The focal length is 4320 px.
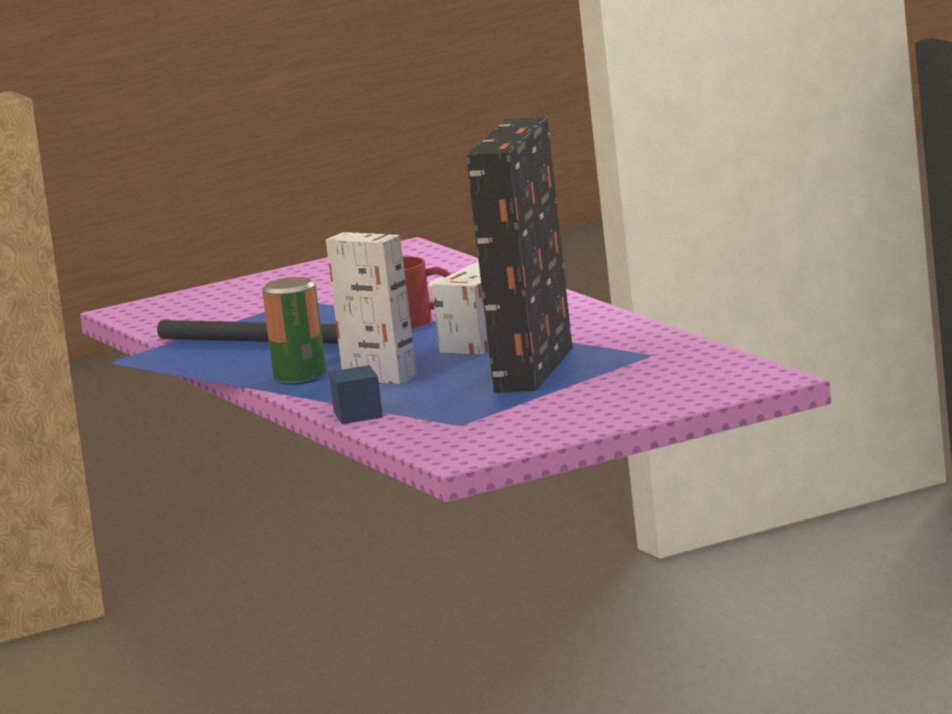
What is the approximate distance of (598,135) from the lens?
6.726 meters

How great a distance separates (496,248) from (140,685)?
165.5 cm

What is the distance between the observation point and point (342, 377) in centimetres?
511.0

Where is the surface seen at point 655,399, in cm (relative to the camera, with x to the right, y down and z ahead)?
(21.0, 5.0, 505.3)

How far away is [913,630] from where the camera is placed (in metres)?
6.389

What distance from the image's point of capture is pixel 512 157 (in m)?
5.085

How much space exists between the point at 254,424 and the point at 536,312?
280.6 cm

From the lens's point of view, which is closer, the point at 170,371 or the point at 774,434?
the point at 170,371

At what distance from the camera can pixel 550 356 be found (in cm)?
521.3

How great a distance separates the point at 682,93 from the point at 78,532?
1182mm

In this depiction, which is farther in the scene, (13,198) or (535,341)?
(13,198)

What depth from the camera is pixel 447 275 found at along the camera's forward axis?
5.513 meters

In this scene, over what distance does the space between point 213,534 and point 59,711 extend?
33.58 inches

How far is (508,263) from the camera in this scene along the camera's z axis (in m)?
5.110

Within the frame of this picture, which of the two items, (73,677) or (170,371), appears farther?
(73,677)

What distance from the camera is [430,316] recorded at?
18.142 feet

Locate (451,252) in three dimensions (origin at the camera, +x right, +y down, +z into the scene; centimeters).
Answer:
(-3.4, -14.2, 588.8)
